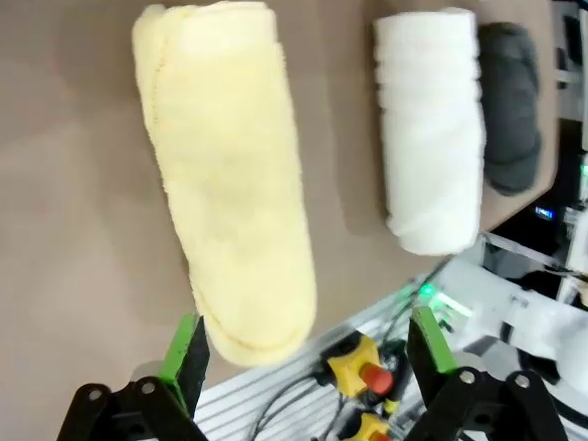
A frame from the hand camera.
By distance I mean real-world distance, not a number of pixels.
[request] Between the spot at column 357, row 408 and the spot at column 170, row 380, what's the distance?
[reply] 26.1 inches
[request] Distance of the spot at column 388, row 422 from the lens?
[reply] 26.2 inches
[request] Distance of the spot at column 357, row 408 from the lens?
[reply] 25.8 inches
